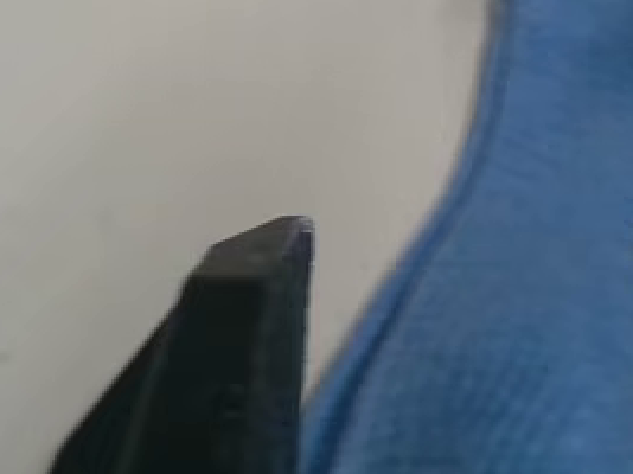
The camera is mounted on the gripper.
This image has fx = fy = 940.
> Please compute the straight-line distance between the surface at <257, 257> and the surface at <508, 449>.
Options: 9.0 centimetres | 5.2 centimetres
9.0 centimetres
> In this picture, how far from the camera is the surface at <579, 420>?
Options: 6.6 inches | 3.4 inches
6.6 inches
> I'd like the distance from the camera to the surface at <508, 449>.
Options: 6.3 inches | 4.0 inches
6.3 inches
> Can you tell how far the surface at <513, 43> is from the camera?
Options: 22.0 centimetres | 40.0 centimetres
22.0 centimetres
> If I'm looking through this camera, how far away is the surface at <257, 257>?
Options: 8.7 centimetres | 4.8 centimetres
8.7 centimetres
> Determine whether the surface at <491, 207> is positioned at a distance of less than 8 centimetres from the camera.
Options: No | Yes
No
